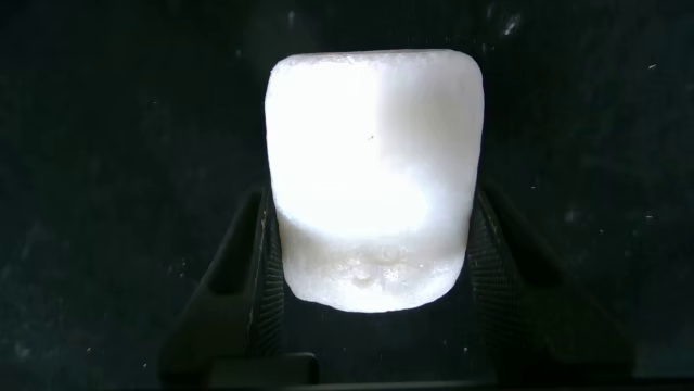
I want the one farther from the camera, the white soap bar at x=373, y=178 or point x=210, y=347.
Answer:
the white soap bar at x=373, y=178
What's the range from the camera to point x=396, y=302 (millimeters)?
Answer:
114 millimeters
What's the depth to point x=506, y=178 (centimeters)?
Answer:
14.6 centimeters
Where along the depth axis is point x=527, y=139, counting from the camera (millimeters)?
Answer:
139 millimeters
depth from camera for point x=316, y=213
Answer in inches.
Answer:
4.1 inches
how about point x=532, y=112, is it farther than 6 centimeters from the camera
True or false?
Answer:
true
